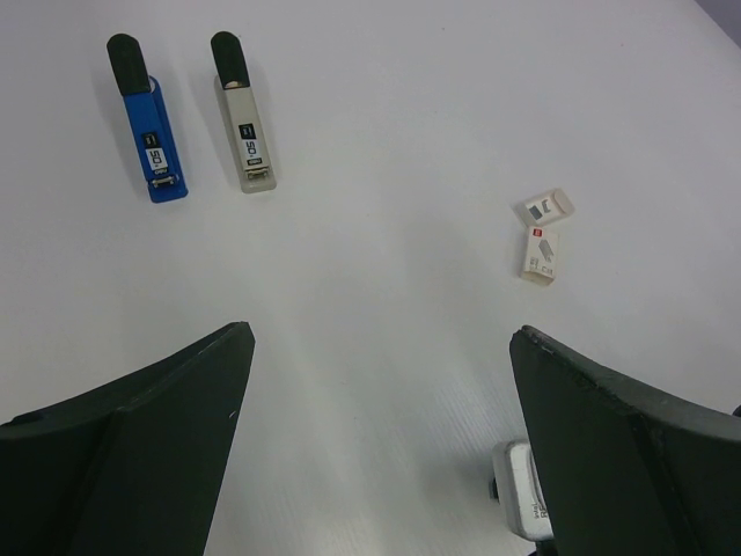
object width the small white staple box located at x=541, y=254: 31 millimetres
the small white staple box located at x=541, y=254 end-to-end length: 55 millimetres
